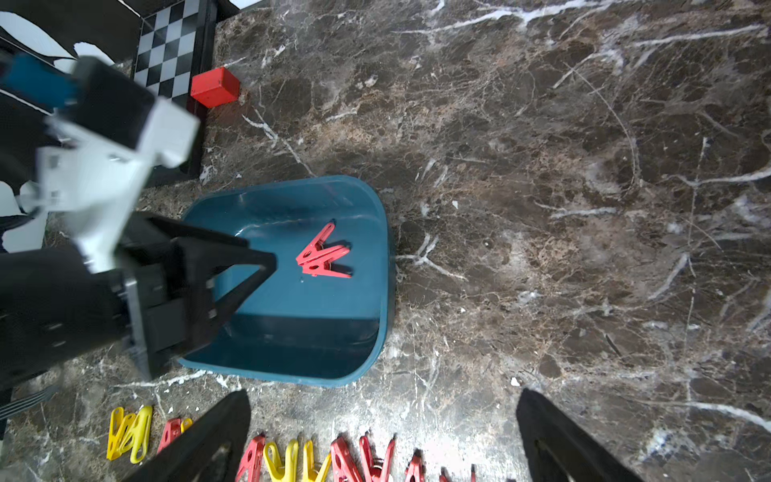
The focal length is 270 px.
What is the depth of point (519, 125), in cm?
26.3
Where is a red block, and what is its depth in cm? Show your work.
Location: (215, 87)
Opposite edges: (190, 95), (239, 80)
Size in pixels = sqrt((239 - 190)^2 + (95 - 80)^2) = 51 px
Real size: about 6.9 cm
Distance = focal length * real size / size in pixels = 270 * 6.9 / 51 = 36.5 cm
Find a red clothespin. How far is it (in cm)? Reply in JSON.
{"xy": [343, 467], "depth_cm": 25.4}
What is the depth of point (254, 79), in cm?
38.7
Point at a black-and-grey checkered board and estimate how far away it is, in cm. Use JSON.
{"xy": [167, 41], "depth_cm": 41.9}
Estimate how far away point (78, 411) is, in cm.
40.0
